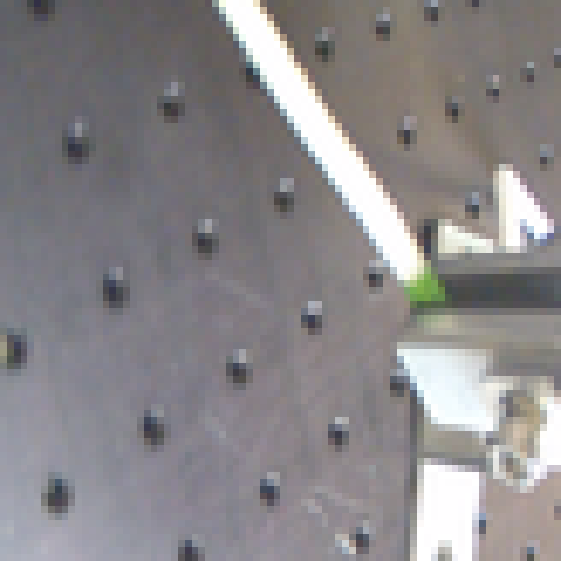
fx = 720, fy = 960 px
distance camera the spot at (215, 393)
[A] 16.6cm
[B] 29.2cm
[A] 16.6cm

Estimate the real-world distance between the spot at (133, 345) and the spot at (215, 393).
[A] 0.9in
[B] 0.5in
[A] 0.9in

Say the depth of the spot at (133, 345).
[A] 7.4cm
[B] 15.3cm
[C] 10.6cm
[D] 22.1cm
[B] 15.3cm

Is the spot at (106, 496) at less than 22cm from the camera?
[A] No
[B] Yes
[B] Yes

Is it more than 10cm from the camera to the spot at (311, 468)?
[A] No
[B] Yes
[B] Yes

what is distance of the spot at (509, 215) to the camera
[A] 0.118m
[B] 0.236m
[B] 0.236m

